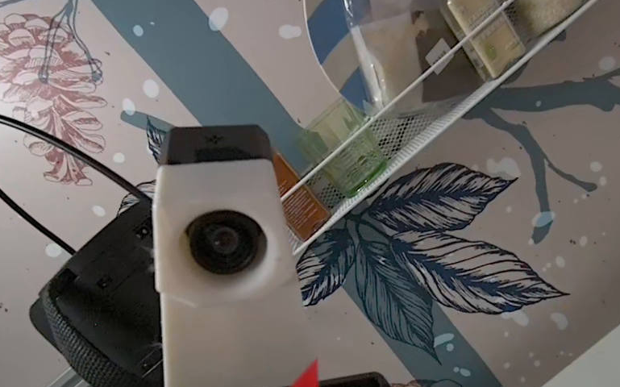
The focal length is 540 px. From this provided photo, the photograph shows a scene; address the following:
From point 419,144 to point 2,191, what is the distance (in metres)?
0.453

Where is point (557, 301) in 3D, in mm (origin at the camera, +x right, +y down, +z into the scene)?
(331, 133, 672)

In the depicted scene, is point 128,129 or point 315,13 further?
point 128,129

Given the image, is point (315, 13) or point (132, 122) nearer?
point (315, 13)

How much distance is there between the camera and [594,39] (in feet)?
2.055

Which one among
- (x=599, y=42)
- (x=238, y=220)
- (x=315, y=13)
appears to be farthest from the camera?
(x=599, y=42)

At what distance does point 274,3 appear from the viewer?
2.105 ft

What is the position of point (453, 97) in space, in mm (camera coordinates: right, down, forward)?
(148, -87, 551)

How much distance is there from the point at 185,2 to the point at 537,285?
51.8cm

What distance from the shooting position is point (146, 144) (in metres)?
0.669

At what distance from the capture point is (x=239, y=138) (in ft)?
0.545

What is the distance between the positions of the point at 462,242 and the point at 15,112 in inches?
20.60

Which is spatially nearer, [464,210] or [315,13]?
[315,13]

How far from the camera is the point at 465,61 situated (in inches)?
21.67

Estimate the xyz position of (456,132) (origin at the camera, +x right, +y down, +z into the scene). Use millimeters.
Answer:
(180, -65, 651)

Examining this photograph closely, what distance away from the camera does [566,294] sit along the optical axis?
67.0cm

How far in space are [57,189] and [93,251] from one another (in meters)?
0.474

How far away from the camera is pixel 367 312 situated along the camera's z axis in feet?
2.255

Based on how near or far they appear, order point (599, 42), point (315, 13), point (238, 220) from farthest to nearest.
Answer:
point (599, 42)
point (315, 13)
point (238, 220)

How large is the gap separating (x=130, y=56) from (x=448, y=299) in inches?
17.83

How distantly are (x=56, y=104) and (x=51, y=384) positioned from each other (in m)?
0.313

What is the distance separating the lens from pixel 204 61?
0.654 metres

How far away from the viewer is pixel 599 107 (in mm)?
637
